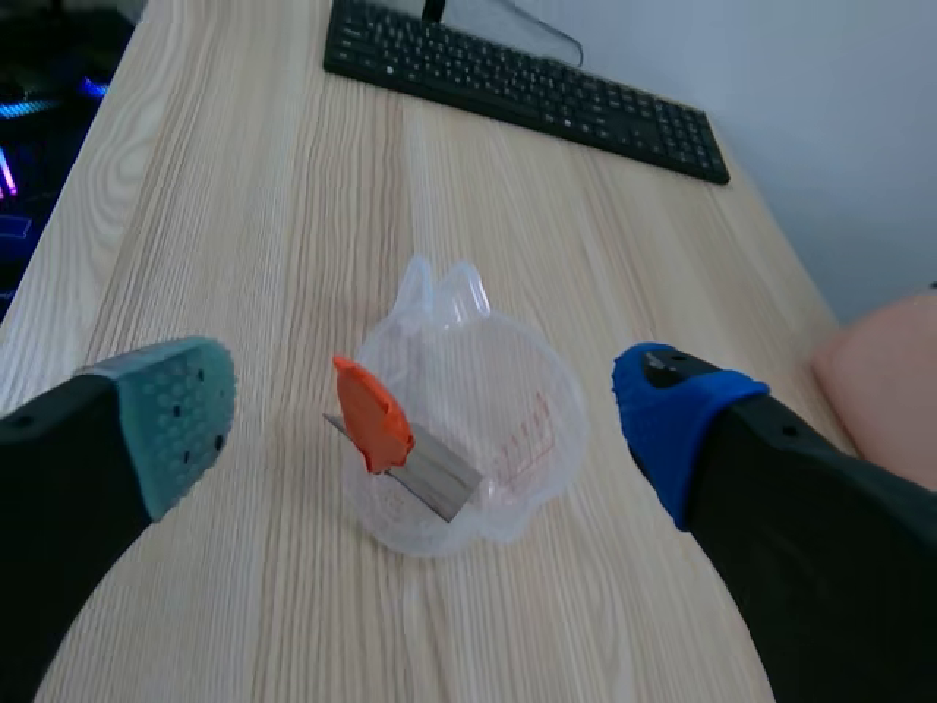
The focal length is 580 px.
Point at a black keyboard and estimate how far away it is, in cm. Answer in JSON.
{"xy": [526, 88], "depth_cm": 54.2}
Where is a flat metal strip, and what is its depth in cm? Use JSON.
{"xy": [438, 479], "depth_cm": 27.8}
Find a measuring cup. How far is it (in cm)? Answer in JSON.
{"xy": [526, 426], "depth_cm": 26.1}
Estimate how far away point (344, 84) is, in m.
0.471
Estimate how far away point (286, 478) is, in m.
0.263
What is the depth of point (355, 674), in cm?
22.6
